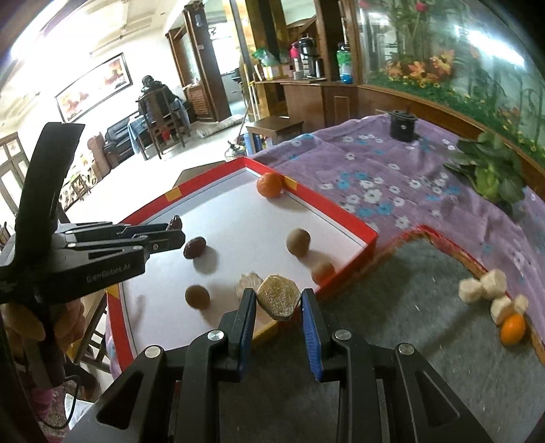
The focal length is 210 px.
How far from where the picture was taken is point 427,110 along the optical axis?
75.5 cm

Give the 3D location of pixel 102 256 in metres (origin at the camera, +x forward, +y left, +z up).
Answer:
(0.100, 0.109, -0.008)

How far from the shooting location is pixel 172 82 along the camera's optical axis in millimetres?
3124

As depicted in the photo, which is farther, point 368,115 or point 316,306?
point 368,115

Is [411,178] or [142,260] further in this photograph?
[411,178]

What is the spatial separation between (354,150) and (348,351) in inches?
14.90

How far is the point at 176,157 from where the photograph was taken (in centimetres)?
241.6

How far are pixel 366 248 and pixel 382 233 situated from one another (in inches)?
2.48

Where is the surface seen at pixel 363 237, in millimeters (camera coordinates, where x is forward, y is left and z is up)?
(200, -90, 5)

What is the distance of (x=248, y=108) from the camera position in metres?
1.922

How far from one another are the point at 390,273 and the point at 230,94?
4.420 meters

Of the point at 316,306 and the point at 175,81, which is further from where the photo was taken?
the point at 175,81

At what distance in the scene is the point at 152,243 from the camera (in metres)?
0.153

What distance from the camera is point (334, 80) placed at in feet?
3.724

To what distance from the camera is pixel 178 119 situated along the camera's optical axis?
264.6 cm

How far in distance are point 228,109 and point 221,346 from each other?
3.953 meters

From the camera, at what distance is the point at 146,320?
17.7 cm

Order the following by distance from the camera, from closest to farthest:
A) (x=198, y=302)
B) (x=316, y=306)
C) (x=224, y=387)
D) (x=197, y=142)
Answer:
(x=316, y=306) < (x=224, y=387) < (x=198, y=302) < (x=197, y=142)

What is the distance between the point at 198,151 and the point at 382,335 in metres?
2.804

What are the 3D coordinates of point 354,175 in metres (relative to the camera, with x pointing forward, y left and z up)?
(0.299, -0.124, 0.105)

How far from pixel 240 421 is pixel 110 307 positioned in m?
0.168

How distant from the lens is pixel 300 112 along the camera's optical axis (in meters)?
1.416

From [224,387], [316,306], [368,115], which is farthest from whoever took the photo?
[368,115]
